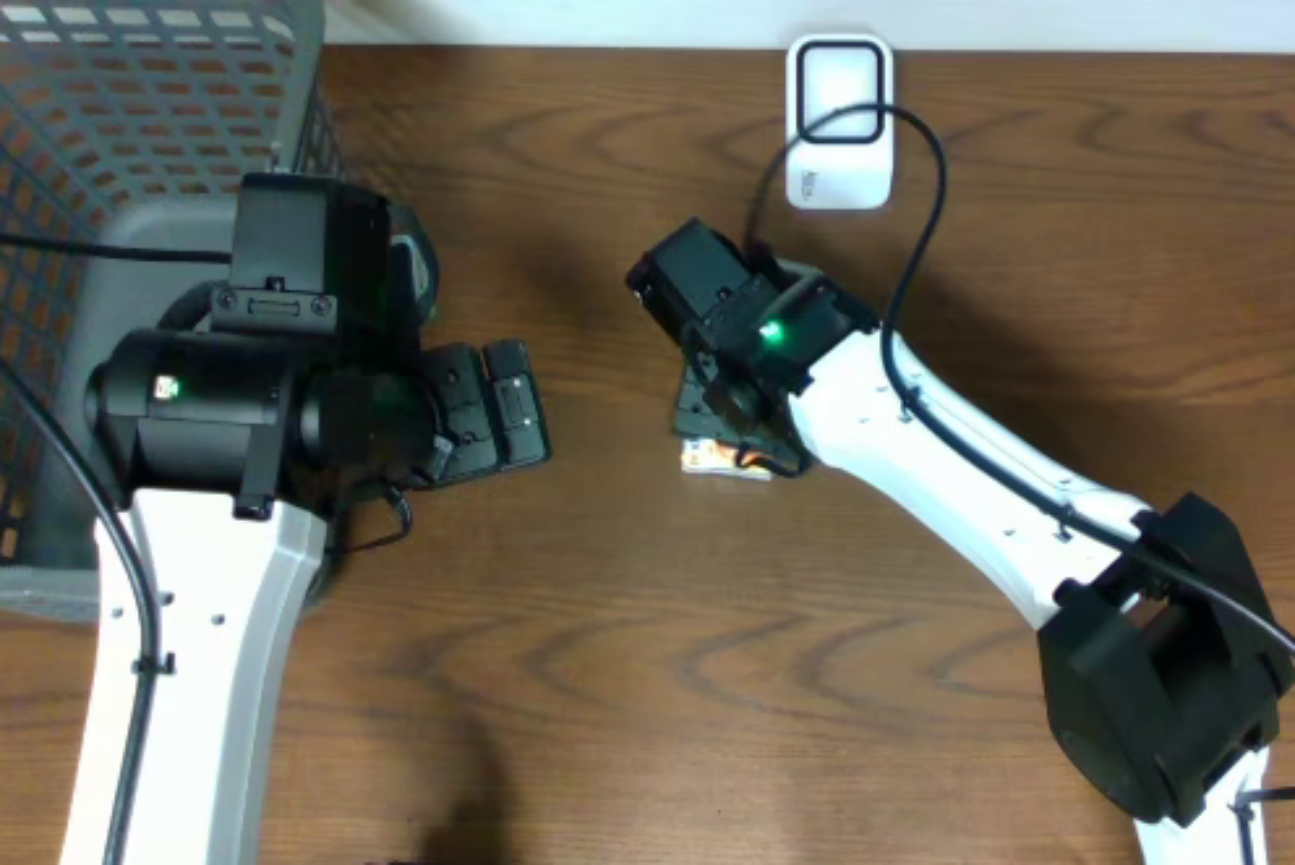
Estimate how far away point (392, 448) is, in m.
0.54
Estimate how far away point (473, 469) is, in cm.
59.3
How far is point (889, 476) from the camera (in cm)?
56.8
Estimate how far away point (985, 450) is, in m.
0.53
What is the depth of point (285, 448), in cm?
41.5
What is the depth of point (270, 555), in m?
0.41
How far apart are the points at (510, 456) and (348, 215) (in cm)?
15.8
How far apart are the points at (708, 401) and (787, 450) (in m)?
0.06
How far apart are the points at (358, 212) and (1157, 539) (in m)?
0.36
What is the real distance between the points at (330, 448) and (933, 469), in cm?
25.5
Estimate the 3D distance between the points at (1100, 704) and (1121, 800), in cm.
8.9
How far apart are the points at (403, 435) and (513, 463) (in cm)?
7.6
